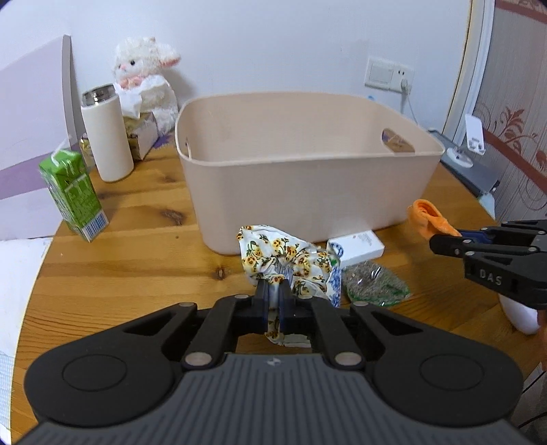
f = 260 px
How much farther away does the surface at (314, 89) sit than the surface at (154, 239)?
Options: 33.6 centimeters | 19.0 centimeters
33.6 centimeters

How much farther away does the surface at (335, 36) sit than the surface at (156, 298)?
Options: 214.2 centimeters | 56.9 centimeters | 29.4 centimeters | 110.4 centimeters
29.4 centimeters

How much farther away does the surface at (315, 23) sit than the surface at (87, 304)?
Options: 17.8 centimeters | 28.2 centimeters
28.2 centimeters

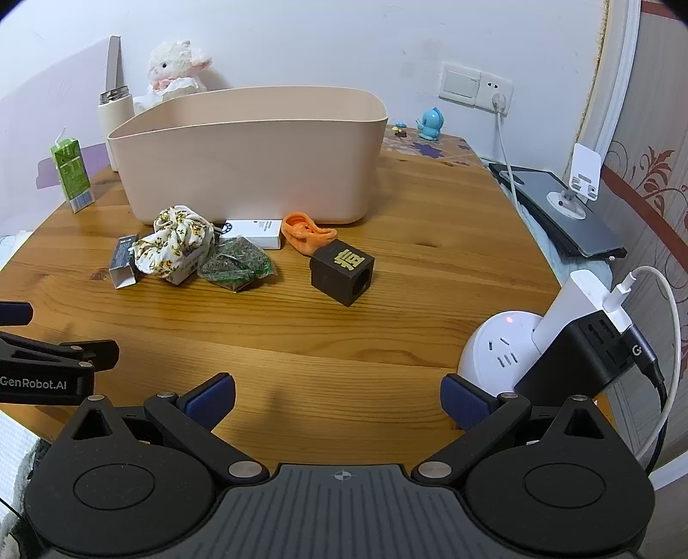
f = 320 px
How much farther away does the surface at (593, 228) sit than the surface at (421, 294)?
Options: 23.0 centimeters | 12.1 centimeters
23.0 centimeters

How much farther away does the surface at (396, 141) sit than the surface at (80, 259)?
Options: 28.6 centimeters | 60.5 centimeters
28.6 centimeters

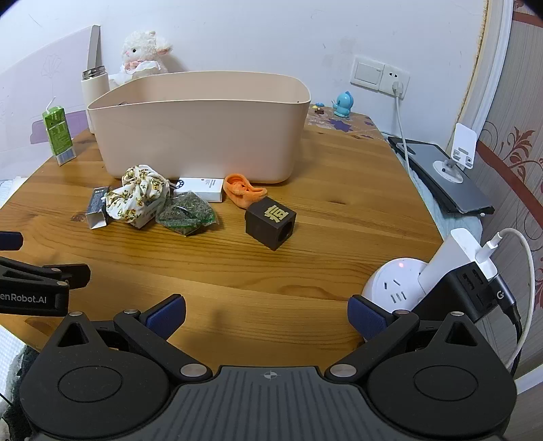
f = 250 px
How much farther away does the surface at (290, 91) sit than the surface at (262, 294)?
Options: 15.9 centimeters | 10.1 centimeters | 6.4 centimeters | 25.0 centimeters
15.9 centimeters

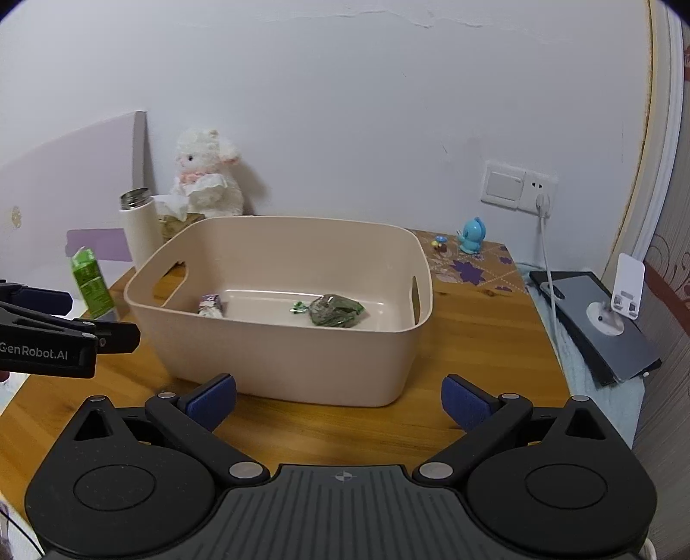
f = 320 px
How much farther away does the surface at (419, 445) sit than the surface at (127, 483)?
Options: 12.4 centimeters | 23.8 centimeters | 3.4 centimeters | 6.5 centimeters
23.8 centimeters

